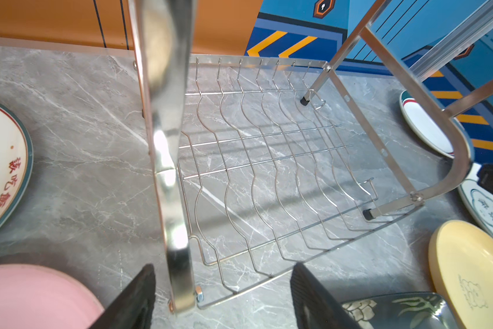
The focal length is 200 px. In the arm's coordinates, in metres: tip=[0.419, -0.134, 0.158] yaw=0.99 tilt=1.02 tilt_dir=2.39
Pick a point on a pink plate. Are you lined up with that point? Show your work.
Pink plate: pixel (10, 301)
Where the gripper would land if lowered vertically: (187, 283)
Gap right in the image ≈ -0.153 m
Gap up in the image ≈ -0.012 m
Image right, in the arm's axes = (cos(yaw), sin(yaw)) = (cos(0.99), sin(0.99)) = (0.549, 0.836)
Image up, in the arm's axes = (-sin(yaw), cos(yaw)) = (-0.836, 0.549)
Move = gap right × image right + gap up × image up = -0.153 × (0.549, 0.836) + (-0.012) × (-0.836, 0.549) = (-0.074, -0.134) m
New position = tip + move = (0.419, -0.134) + (-0.074, -0.134) = (0.345, -0.268) m
Distance to move = √((-0.074)² + (-0.134)²) = 0.153 m
Lined up (within 0.02 m)? 0.153 ≥ 0.02, so no
